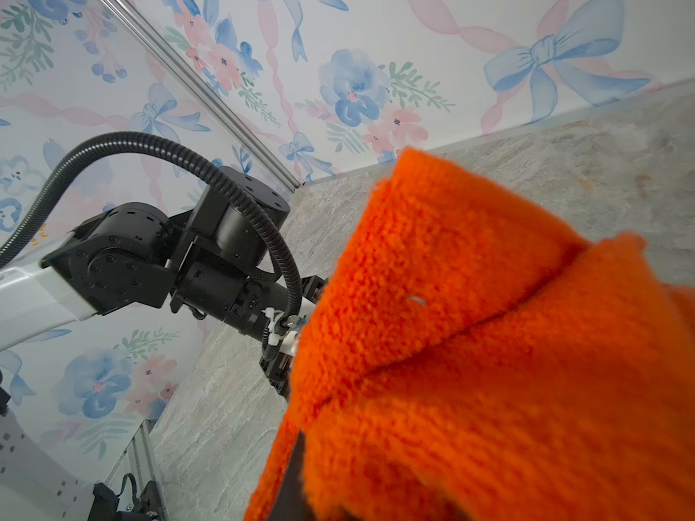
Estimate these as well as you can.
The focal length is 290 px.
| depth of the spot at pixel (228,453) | 18.3 inches. |
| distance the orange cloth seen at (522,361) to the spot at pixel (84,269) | 11.5 inches. |
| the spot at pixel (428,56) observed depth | 17.5 inches. |
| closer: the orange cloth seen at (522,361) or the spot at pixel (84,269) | The orange cloth seen at (522,361). |
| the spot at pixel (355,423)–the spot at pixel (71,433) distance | 35.1 inches. |
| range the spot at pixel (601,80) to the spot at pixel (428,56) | 8.6 inches. |
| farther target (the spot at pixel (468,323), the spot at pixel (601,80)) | The spot at pixel (601,80). |
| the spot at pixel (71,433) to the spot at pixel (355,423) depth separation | 22.0 inches. |
